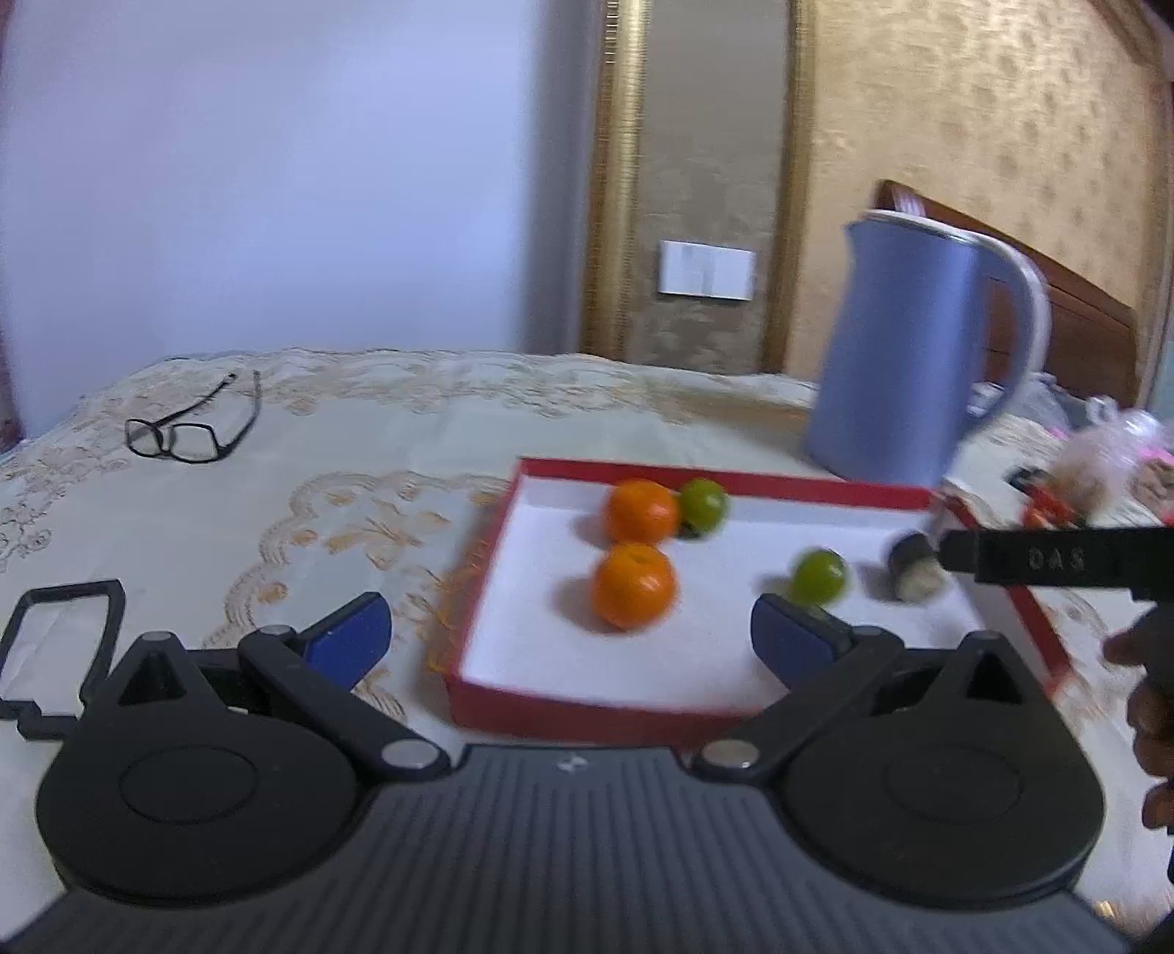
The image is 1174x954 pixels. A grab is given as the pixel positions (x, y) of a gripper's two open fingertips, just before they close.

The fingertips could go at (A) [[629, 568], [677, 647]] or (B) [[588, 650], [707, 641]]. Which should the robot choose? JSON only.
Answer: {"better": "A", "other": "misses"}

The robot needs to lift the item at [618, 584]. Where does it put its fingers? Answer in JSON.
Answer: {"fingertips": [[575, 615], [684, 600]]}

